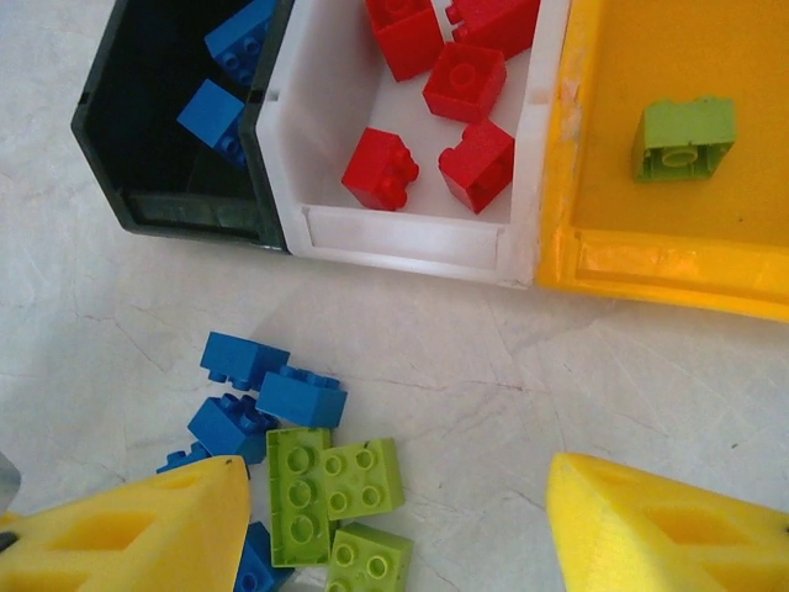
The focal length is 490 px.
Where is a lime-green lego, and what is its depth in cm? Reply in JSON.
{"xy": [683, 138], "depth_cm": 19.3}
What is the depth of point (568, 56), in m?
0.168
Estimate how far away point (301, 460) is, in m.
0.241
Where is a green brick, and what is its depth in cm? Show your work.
Pixel: (371, 558)
Endpoints: (332, 555), (407, 569)
Span in pixels = sqrt((407 - 332)^2 + (569 - 555)^2) = 76 px
Real span ≈ 3.4 cm
Distance = focal length * real span / span in pixels = 490 * 3.4 / 76 = 21.9 cm
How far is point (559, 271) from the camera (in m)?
0.193
